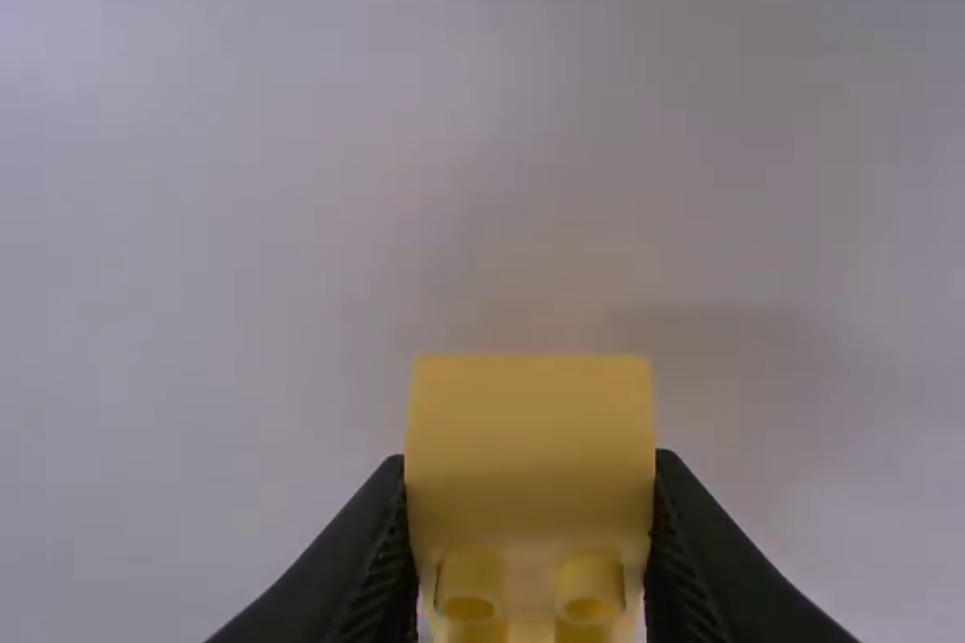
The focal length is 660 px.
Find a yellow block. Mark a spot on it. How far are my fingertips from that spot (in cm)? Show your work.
Where the fingertips would meet: pixel (533, 490), depth: about 9.5 cm
Yellow block: pixel (532, 450), depth: about 8.2 cm
Forward = object depth - fingertip depth = 8.2 - 9.5 = -1.3 cm
Right of the fingertips: about 0.0 cm
Down from the fingertips: about -1.0 cm
Straight-line distance = sqrt(forward^2 + right^2 + down^2) = sqrt((-1.3)^2 + 0.0^2 + (-1.0)^2) = 1.6 cm
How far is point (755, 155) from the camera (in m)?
0.102
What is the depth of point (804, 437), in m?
0.118
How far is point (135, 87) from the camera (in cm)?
10.9
